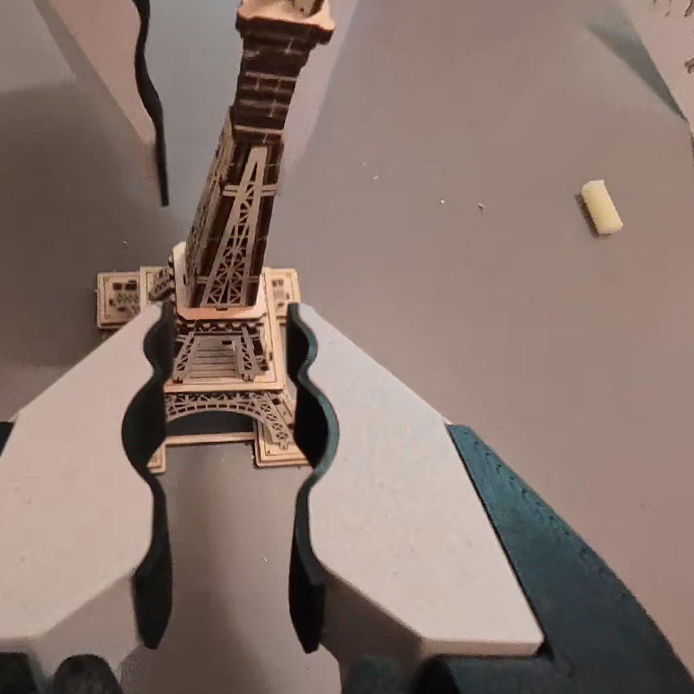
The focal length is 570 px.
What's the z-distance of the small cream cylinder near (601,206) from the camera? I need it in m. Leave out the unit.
0.301

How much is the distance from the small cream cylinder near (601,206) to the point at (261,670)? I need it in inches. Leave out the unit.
9.9

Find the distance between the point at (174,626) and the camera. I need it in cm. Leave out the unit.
18.3

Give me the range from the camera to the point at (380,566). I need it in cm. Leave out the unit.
7.2

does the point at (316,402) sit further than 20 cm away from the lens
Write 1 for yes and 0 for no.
0

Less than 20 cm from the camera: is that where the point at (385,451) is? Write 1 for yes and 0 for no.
1

